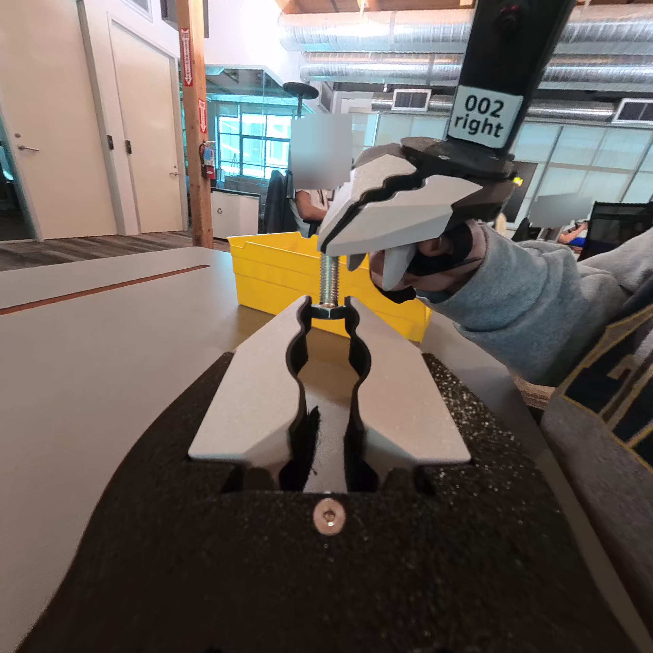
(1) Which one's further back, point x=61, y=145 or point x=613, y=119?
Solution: point x=613, y=119
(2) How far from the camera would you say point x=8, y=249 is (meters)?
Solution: 2.64
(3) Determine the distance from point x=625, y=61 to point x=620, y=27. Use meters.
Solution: 0.61
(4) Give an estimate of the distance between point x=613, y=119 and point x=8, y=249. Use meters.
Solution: 8.30
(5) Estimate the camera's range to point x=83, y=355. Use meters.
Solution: 0.27
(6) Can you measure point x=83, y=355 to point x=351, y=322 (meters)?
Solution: 0.29
